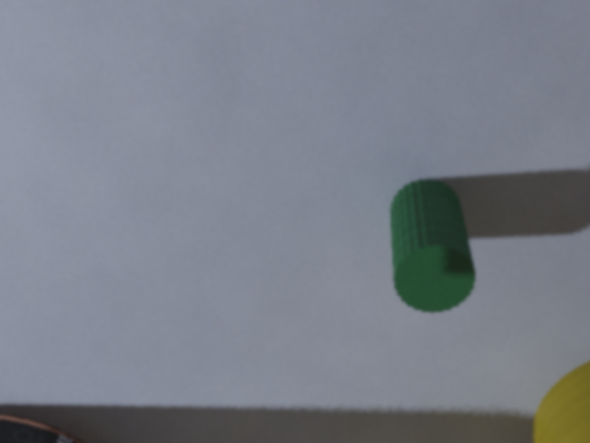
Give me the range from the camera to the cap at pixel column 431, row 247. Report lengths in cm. Around 13.6 cm.
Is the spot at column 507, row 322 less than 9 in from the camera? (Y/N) Y.
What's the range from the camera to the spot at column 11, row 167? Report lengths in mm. Around 168 mm.
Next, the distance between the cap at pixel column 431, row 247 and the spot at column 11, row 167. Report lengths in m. Around 0.093 m.
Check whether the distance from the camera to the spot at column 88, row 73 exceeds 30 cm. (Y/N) N.
